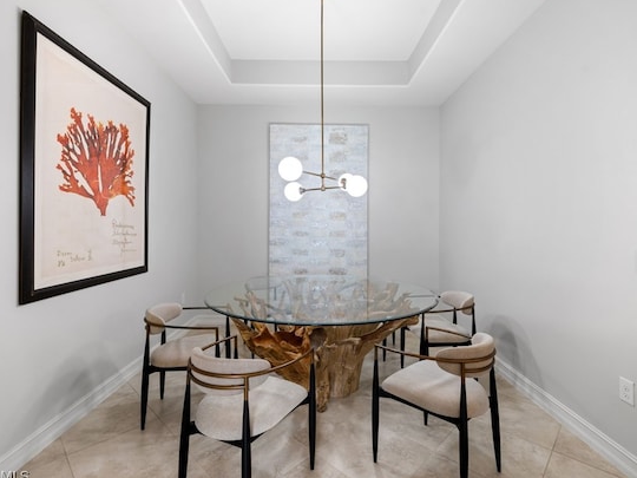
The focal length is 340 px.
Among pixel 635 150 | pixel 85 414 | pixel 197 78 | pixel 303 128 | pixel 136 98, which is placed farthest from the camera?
pixel 303 128

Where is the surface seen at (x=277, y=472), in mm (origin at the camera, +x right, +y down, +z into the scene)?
(-196, 1138, 1677)

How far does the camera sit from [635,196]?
1618mm

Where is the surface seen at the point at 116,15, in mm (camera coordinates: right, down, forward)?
(-1388, -1533, 2399)

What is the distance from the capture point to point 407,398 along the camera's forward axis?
5.23ft

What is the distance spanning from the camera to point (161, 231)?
10.7 feet

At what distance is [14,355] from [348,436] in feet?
5.80

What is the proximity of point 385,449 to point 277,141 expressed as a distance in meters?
3.37

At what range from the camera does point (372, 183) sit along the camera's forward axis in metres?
4.18

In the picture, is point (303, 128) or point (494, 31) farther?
point (303, 128)

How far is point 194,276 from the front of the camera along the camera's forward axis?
4102 millimetres

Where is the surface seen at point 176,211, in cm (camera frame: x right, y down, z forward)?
(-146, -28, 359)

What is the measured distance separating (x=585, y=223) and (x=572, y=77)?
34.1 inches

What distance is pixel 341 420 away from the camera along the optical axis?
2109 millimetres

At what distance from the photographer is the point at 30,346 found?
1.81 m

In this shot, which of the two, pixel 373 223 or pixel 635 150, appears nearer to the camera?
pixel 635 150

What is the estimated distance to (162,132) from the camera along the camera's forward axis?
3243 mm

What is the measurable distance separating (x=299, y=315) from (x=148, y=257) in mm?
1774

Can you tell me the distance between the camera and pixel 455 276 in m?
3.72

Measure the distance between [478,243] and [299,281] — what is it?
1.72 m

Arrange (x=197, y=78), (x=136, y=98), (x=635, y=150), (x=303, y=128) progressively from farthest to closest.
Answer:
(x=303, y=128), (x=197, y=78), (x=136, y=98), (x=635, y=150)

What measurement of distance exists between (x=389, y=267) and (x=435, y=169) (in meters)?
1.32

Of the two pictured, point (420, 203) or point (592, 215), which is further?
point (420, 203)
